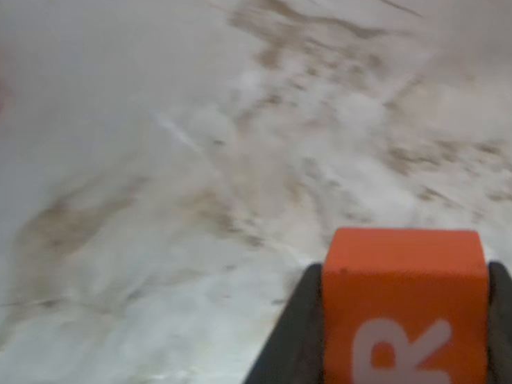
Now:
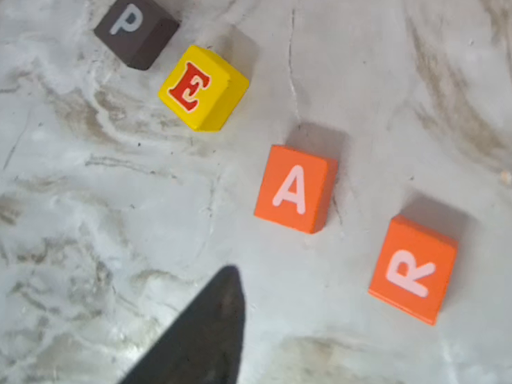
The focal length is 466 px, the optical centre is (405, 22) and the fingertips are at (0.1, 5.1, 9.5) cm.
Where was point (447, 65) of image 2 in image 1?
out of view
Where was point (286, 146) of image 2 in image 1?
out of view
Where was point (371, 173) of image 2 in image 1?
[12, 28]
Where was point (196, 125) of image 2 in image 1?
out of view
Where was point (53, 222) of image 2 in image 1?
out of view
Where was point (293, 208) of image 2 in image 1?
out of view
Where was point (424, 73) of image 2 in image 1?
out of view
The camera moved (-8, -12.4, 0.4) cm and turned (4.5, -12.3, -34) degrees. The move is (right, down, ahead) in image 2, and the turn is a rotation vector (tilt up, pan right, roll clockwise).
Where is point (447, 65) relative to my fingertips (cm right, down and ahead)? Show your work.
In image 1: out of view, so can't triangulate
Depth ≈ 22.0 cm
Right of the camera = (x - centre x) × depth / focal length = (447 - 405) × 22.0 / 466 = 2.0 cm
Down from the camera = (y - centre y) × depth / focal length = (65 - 22) × 22.0 / 466 = 2.0 cm
Offset = (right, down, depth) - fingertips = (2.0, 2.0, 22.0) - (0.1, 5.1, 9.5) = (1.9, -3.1, 12.5) cm
Between the fingers? no
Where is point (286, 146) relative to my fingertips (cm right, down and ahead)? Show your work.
In image 1: out of view, so can't triangulate
Depth ≈ 21.5 cm
Right of the camera ≈ -5.5 cm
Down from the camera ≈ 5.3 cm
Offset = (right, down, depth) - fingertips = (-5.5, 5.3, 21.5) - (0.1, 5.1, 9.5) = (-5.6, 0.2, 12.0) cm
Between the fingers? no
